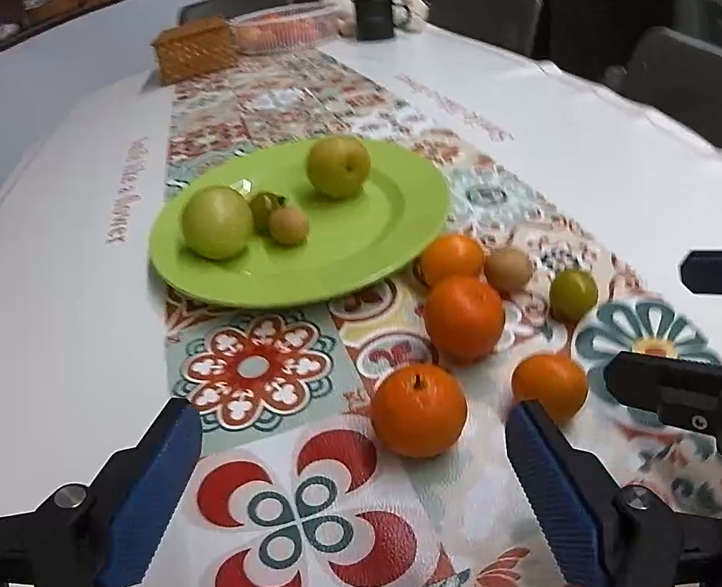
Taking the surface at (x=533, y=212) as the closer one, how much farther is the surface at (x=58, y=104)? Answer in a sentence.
Behind the surface at (x=533, y=212), at a greater camera distance, sits the surface at (x=58, y=104), by 120.1 centimetres.

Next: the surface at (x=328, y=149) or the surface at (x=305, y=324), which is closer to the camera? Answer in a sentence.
Comparing the surface at (x=328, y=149) and the surface at (x=305, y=324), the smaller distance from the camera belongs to the surface at (x=305, y=324).

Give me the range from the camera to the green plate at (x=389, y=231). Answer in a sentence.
The camera sees the green plate at (x=389, y=231) at a depth of 30.3 centimetres.

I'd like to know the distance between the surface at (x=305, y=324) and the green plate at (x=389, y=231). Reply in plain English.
Straight-line distance, the surface at (x=305, y=324) to the green plate at (x=389, y=231): 8.9 centimetres.

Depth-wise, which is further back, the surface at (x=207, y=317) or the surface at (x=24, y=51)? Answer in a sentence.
Seen from the camera, of the surface at (x=207, y=317) and the surface at (x=24, y=51) the further one is the surface at (x=24, y=51).

